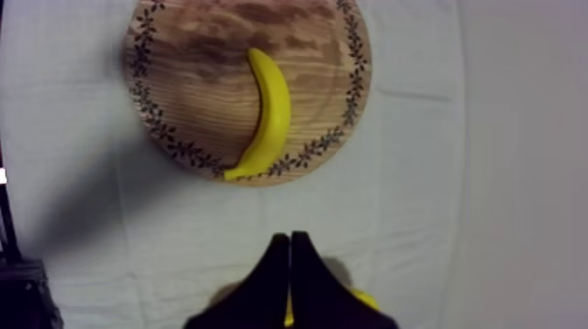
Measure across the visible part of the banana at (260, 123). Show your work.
Actual span: about 12.6 cm
Opposite edges: (251, 175), (273, 62)
Apparent span = sqrt((273 - 251)^2 + (175 - 62)^2) = 115 px
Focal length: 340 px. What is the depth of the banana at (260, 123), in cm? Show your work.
Depth = focal length * actual span / apparent span = 340 * 12.6 / 115 = 37.3 cm
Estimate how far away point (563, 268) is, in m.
0.399
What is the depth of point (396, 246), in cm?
51.3
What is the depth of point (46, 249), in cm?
30.2
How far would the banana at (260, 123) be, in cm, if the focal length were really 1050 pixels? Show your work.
Depth = focal length * actual span / apparent span = 1050 * 12.6 / 115 = 115.0 cm
